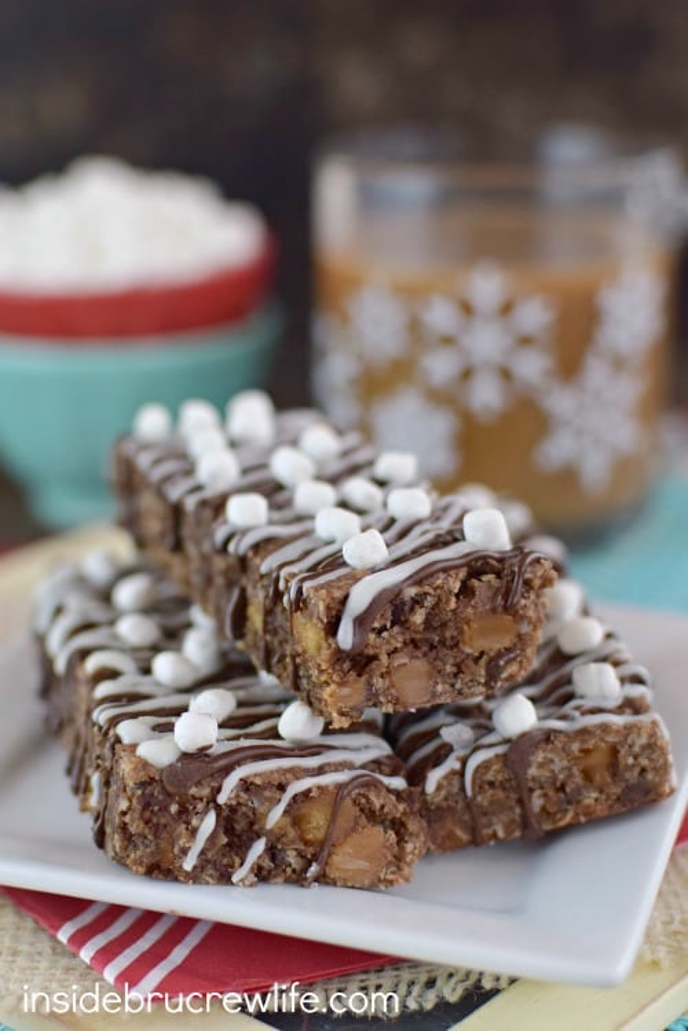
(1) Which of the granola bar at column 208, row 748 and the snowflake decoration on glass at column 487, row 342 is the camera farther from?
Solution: The snowflake decoration on glass is the more distant one.
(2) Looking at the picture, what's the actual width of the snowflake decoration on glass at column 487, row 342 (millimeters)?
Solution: Something like 38 mm.
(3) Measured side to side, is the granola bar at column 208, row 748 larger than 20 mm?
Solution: Yes
